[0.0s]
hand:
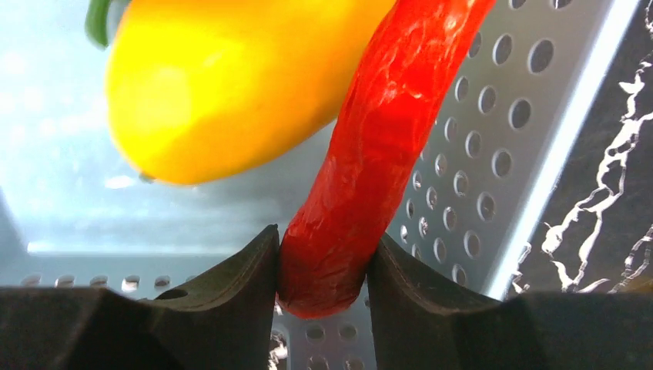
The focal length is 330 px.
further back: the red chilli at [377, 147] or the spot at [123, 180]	the spot at [123, 180]
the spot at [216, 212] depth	15 cm
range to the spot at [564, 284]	20 cm
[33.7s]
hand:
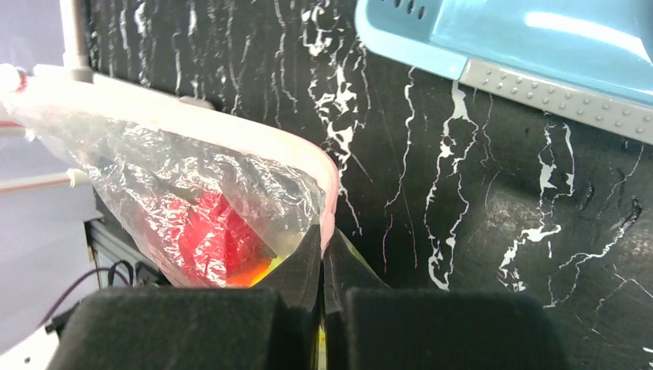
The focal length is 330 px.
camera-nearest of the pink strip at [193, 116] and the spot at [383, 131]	the pink strip at [193, 116]
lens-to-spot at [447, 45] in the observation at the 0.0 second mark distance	8 cm
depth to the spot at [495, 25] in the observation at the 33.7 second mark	21 cm
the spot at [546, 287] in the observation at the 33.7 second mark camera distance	22 cm
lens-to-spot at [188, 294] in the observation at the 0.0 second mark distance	7 cm
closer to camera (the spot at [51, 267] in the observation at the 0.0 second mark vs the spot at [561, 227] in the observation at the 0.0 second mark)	the spot at [51, 267] in the observation at the 0.0 second mark
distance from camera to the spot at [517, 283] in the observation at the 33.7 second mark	23 cm
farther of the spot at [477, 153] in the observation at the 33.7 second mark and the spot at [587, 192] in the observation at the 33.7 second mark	the spot at [477, 153] in the observation at the 33.7 second mark
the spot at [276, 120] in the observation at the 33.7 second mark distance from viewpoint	34 cm
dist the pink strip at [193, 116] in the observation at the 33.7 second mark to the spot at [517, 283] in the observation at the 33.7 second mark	23 cm
